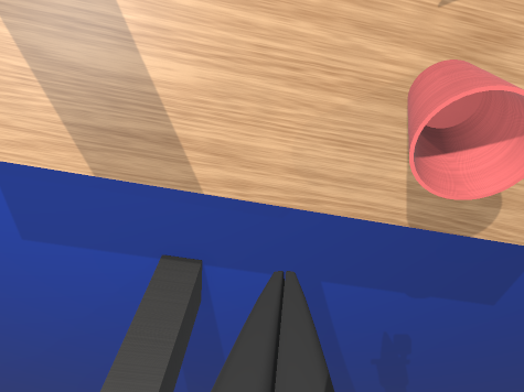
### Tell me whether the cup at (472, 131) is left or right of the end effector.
right

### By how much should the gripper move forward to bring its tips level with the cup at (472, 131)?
18.6 centimetres

